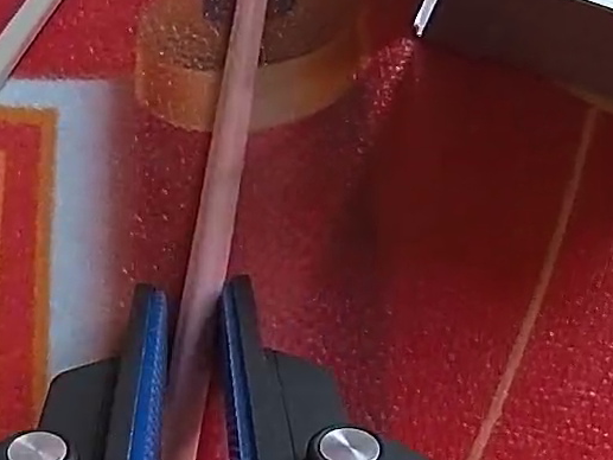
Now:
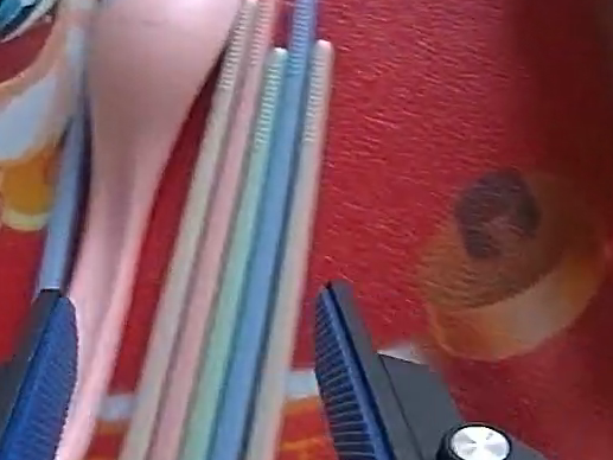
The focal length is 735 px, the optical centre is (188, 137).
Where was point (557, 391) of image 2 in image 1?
[255, 191]
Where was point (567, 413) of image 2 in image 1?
[255, 220]
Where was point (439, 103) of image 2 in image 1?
out of view
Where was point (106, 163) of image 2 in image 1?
out of view
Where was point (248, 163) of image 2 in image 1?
out of view
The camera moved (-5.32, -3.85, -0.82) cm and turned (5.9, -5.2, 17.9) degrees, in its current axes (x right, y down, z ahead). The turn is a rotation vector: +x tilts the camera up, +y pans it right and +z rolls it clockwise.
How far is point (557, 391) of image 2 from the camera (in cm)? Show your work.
Same point in image 1: (255, 191)
Lens distortion: too large to triangulate
Estimated depth ≈ 14.0 cm
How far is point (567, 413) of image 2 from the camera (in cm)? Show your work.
Same point in image 1: (255, 220)
Lens distortion: too large to triangulate
Estimated depth ≈ 13.8 cm
